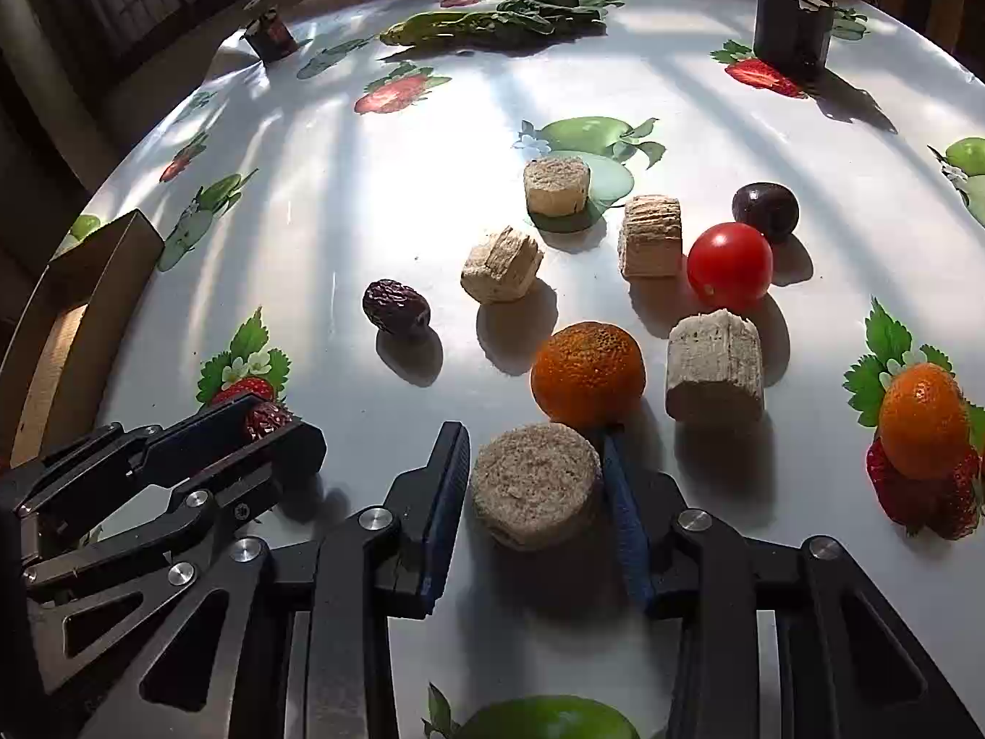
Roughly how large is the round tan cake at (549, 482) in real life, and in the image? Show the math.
Real size ~ 3.0 cm
Edges: (473, 502), (600, 470)
Size in pixels = sqrt((600 - 473)**2 + (502 - 470)**2) = 131 px
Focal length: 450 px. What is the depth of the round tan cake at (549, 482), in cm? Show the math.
Depth = focal length * real size / size in pixels = 450 * 3.0 / 131 = 10.3 cm
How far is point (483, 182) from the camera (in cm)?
19.9
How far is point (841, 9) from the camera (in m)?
0.291
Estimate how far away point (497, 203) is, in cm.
18.9
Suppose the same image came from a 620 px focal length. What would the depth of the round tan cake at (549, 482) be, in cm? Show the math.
Depth = focal length * real size / size in pixels = 620 * 3.0 / 131 = 14.2 cm
